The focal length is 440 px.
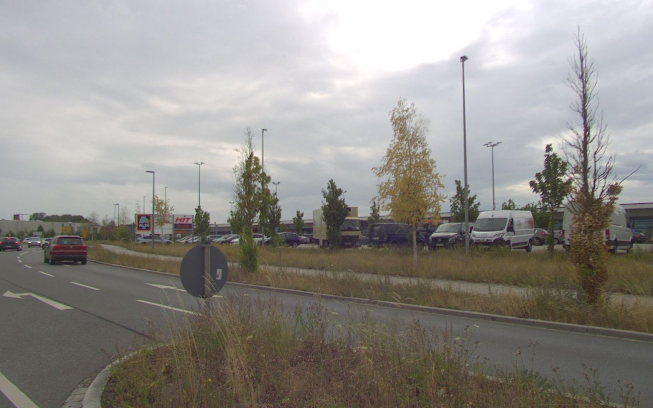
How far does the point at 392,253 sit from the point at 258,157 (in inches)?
496

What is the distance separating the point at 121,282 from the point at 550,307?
13343 mm

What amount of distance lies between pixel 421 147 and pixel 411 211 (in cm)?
301

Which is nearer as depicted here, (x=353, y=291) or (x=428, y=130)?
(x=353, y=291)

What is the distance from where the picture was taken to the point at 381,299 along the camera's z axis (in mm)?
10839

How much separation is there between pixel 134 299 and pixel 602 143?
10.6m

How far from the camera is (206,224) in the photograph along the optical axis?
174ft

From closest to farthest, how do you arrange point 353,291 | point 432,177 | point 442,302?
point 442,302
point 353,291
point 432,177

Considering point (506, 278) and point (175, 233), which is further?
point (175, 233)

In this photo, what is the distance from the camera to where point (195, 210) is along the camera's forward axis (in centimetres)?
5329

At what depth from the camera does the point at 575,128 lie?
8.98 metres

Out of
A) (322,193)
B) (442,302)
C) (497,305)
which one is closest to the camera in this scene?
(497,305)

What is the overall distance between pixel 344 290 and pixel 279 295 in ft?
6.21

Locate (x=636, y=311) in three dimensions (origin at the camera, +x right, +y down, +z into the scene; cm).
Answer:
(588, 198, 838)

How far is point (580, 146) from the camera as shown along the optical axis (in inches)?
341

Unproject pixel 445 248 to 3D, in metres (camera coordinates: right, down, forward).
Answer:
(6.87, 2.49, 25.35)

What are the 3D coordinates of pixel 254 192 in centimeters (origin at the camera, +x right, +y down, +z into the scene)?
(-270, -42, 1646)

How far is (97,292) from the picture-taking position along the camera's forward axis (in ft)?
39.0

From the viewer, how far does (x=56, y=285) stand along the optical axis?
1379 centimetres

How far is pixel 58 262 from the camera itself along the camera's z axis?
23.4m

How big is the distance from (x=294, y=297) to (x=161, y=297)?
339 centimetres

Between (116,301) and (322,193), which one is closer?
(116,301)

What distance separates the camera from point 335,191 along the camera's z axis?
103 feet
